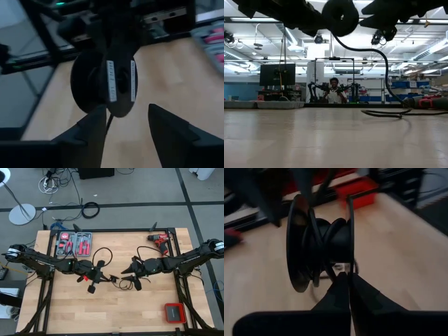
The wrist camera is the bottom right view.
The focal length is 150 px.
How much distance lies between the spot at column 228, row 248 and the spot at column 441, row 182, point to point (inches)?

94.5 inches

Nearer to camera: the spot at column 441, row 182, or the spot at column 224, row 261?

The spot at column 224, row 261

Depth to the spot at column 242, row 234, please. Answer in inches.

20.1 inches

